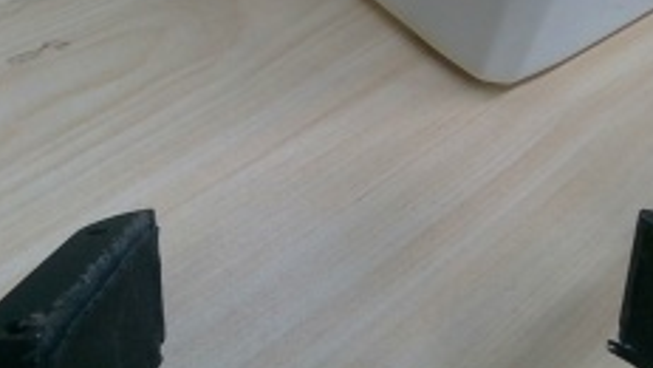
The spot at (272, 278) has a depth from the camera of 15 cm.
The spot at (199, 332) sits 14 cm from the camera.
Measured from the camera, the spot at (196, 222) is 15 cm away.
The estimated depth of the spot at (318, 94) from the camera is 18 cm.
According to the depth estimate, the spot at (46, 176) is 16 cm from the camera.
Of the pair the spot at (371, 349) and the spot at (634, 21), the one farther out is the spot at (634, 21).
